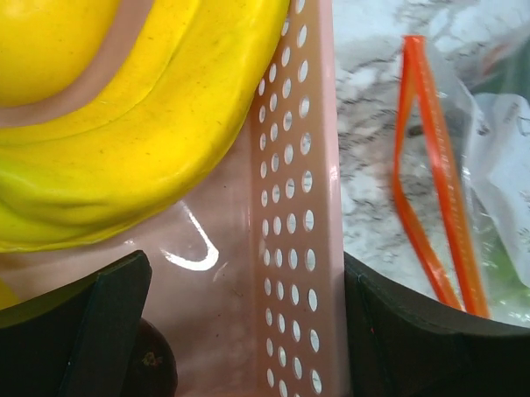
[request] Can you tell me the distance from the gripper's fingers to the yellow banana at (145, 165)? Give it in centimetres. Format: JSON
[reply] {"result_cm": 5.3}
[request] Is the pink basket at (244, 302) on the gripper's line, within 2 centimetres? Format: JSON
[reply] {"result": false}
